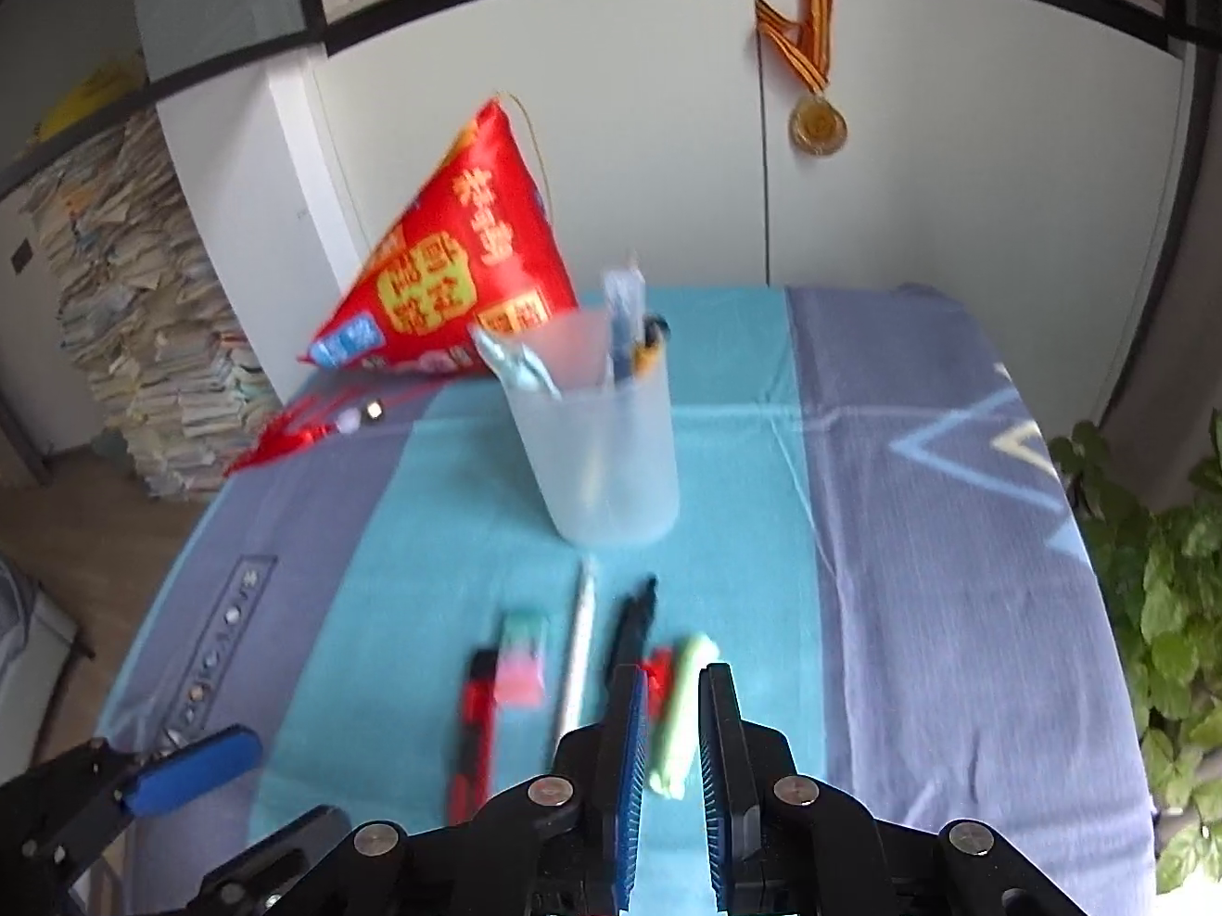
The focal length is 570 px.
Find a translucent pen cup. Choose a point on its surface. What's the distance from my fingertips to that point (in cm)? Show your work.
Where the fingertips would meet: at (677, 689), depth: about 12.9 cm
Translucent pen cup: at (598, 445), depth: about 22.8 cm
Forward = object depth - fingertip depth = 22.8 - 12.9 = 9.9 cm
Right of the fingertips: about -3.1 cm
Down from the fingertips: about -7.2 cm
Distance = sqrt(forward^2 + right^2 + down^2) = sqrt(9.9^2 + (-3.1)^2 + (-7.2)^2) = 12.6 cm
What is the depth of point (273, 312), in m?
0.636
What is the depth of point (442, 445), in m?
0.345
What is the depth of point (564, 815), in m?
0.073
